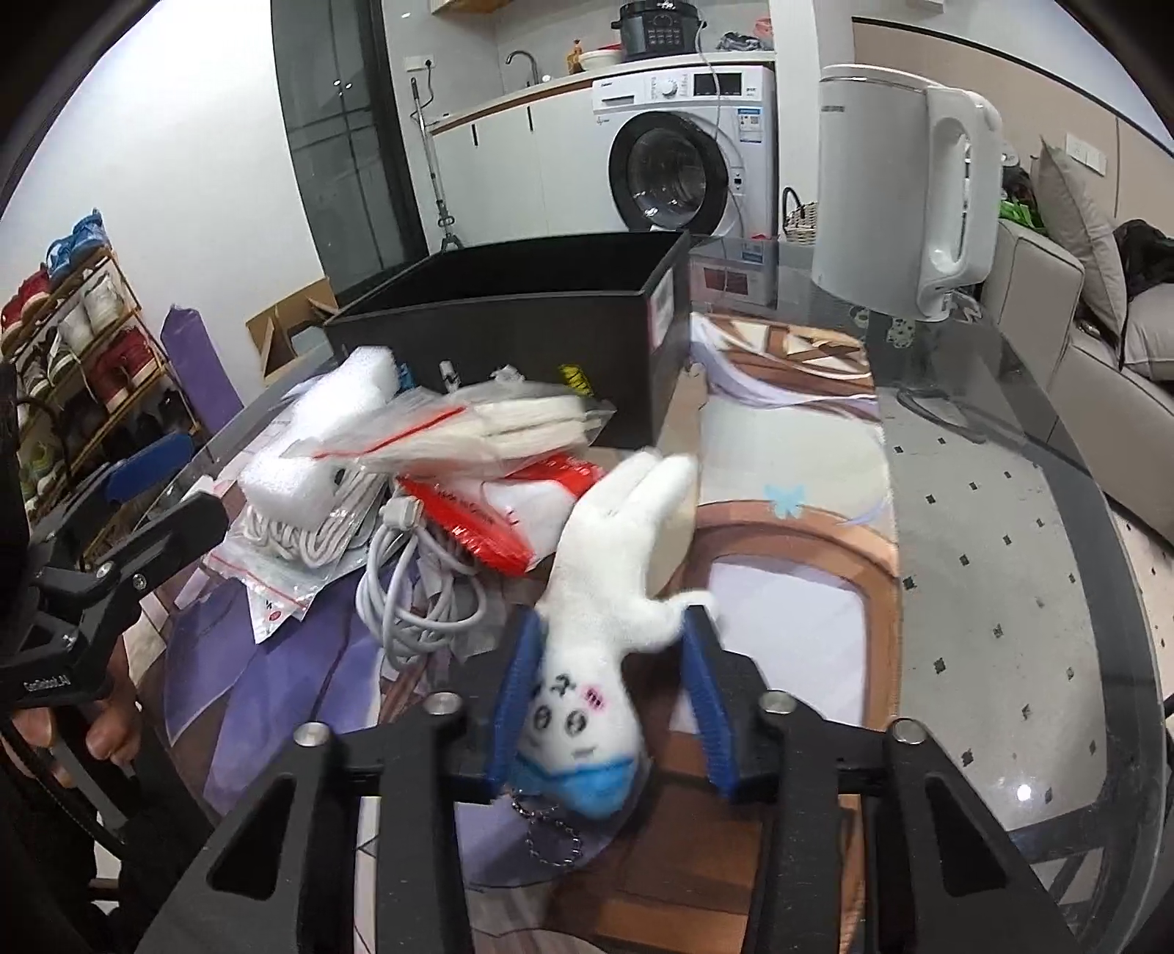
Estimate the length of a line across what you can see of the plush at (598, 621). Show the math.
Actual span ≈ 3.7 cm
Edge pixels: (539, 600), (667, 646)
Span in the image = sqrt((667 - 539)^2 + (646 - 600)^2) = 136 px
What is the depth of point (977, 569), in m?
0.592
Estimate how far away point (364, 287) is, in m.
1.871
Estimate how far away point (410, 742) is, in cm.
6.3
